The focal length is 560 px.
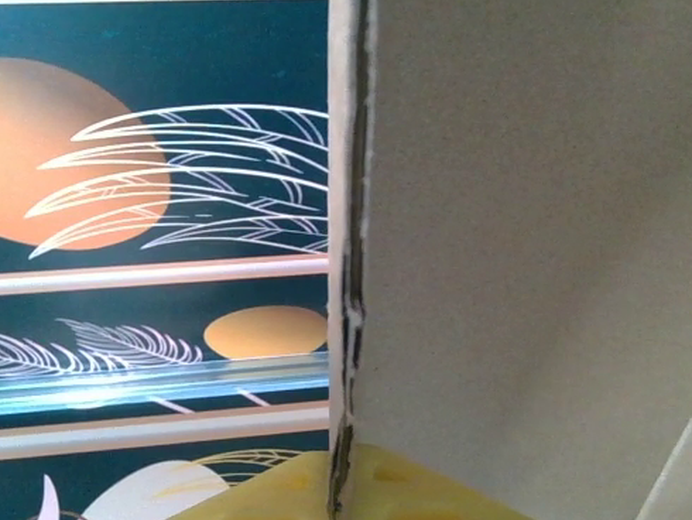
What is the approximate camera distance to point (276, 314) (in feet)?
2.458

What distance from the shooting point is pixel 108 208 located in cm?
54.2

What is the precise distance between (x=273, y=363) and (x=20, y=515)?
0.398 metres

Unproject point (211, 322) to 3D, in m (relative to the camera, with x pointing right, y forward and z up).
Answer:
(-0.182, 0.744, -0.085)

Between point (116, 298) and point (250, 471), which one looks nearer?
point (116, 298)

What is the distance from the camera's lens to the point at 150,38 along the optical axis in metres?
0.407

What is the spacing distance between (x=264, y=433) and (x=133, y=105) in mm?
530

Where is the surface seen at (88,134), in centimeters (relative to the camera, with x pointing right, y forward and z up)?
(-21.9, 46.8, 10.6)

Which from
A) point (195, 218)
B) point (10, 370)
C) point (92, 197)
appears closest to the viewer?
point (92, 197)

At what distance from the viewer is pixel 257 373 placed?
84.7 cm

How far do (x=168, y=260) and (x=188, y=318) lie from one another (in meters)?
0.132

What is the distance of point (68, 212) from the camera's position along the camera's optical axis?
0.540 metres

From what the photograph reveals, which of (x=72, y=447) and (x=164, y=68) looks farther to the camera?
(x=72, y=447)

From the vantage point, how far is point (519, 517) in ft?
0.220

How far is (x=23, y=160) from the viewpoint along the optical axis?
1.570ft

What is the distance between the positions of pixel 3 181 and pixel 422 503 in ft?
1.775

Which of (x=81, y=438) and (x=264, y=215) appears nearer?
(x=264, y=215)

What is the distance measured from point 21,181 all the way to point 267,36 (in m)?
0.267

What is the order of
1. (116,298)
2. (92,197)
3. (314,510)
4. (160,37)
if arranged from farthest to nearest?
(116,298) > (92,197) > (160,37) > (314,510)

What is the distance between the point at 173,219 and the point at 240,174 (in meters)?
0.095

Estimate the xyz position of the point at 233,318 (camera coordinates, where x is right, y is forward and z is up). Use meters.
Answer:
(-0.151, 0.745, -0.079)

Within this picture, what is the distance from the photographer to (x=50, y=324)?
69.7 cm

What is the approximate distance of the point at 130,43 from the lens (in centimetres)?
40.7
